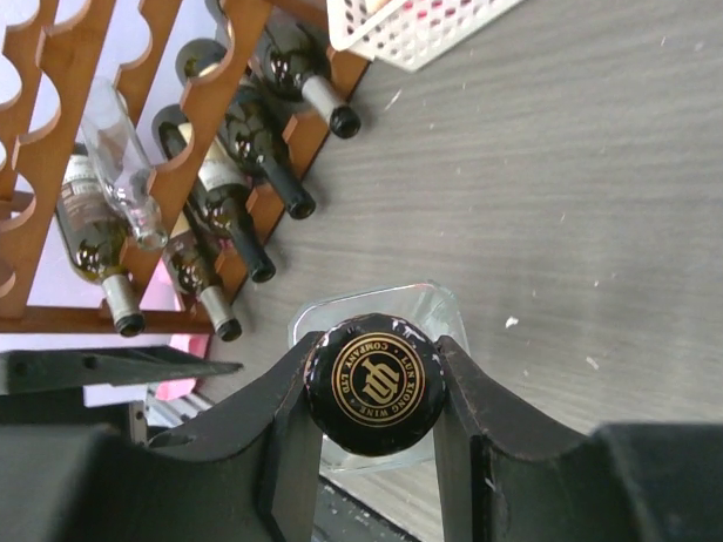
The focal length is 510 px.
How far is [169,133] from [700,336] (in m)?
0.625

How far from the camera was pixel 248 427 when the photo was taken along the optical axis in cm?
7.9

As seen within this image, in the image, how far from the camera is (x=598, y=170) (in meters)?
0.324

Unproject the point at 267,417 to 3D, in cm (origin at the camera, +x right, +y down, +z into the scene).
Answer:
(-1.5, 2.4, 8.4)

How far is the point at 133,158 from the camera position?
1.817ft

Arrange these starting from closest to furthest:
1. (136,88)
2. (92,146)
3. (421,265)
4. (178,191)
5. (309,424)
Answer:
1. (309,424)
2. (421,265)
3. (178,191)
4. (92,146)
5. (136,88)

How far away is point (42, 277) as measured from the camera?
0.762 m

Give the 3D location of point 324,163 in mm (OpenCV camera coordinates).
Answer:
(-39, -115, 552)

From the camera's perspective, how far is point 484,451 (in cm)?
6.9

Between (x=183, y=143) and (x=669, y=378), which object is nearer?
(x=669, y=378)

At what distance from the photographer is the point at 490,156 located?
39.0 centimetres

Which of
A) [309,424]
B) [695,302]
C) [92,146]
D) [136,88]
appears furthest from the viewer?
[136,88]

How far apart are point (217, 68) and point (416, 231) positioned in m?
0.226

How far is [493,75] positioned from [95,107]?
45.5 cm

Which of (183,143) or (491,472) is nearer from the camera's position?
(491,472)

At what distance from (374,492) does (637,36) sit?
40.8 cm

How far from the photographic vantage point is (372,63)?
1.651 feet

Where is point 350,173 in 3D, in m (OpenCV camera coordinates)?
(-0.010, -0.099, 0.518)

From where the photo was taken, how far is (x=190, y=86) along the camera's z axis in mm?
453

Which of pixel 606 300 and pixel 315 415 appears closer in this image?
pixel 315 415

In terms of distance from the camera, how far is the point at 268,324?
61.2 centimetres

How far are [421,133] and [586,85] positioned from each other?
14.8cm

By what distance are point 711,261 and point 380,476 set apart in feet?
1.033
